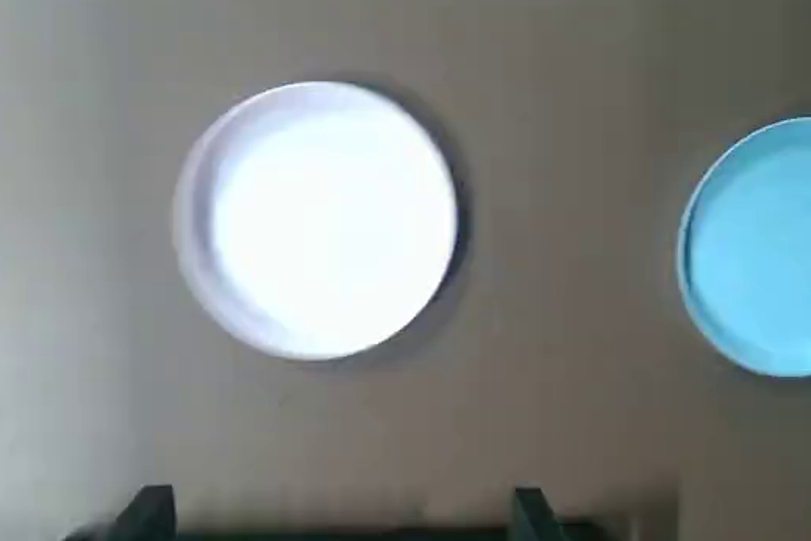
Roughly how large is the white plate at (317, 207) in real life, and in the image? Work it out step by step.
Actual size ≈ 19.6 cm
Edge pixels: (215, 318), (413, 121)
Size in pixels = √((413 − 215)² + (318 − 121)²) = 279 px
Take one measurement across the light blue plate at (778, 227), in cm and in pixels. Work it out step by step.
Actual size ≈ 18.6 cm
Edge pixels: (777, 122), (777, 376)
Size in pixels = 376 − 122 = 254 px
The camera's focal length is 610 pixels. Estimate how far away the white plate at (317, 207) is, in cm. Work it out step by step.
Depth = focal length × actual size / size in pixels = 610 × 19.6 / 279 = 42.9 cm
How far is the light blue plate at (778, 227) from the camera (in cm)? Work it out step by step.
Depth = focal length × actual size / size in pixels = 610 × 18.6 / 254 = 44.7 cm
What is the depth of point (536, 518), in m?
0.12
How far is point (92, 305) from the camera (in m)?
0.43
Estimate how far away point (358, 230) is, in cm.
43.2
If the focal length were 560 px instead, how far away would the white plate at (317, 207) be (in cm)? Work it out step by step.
Depth = focal length × actual size / size in pixels = 560 × 19.6 / 279 = 39.3 cm
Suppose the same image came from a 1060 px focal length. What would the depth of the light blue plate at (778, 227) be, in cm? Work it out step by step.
Depth = focal length × actual size / size in pixels = 1060 × 18.6 / 254 = 77.6 cm
